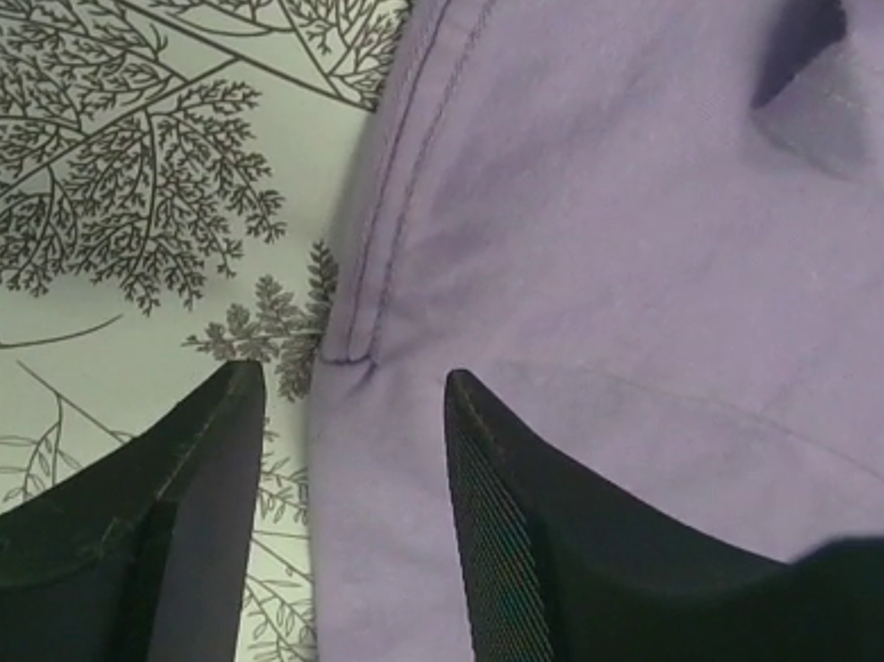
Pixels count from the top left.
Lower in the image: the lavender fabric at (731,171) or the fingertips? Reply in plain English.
In the image, the fingertips appear lower than the lavender fabric at (731,171).
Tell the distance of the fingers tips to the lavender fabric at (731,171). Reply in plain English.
Close to 3.2 in.
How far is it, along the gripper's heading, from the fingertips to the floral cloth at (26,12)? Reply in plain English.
1.4 in or so.
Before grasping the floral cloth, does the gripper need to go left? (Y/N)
Y
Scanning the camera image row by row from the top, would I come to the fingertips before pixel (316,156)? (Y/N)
N.
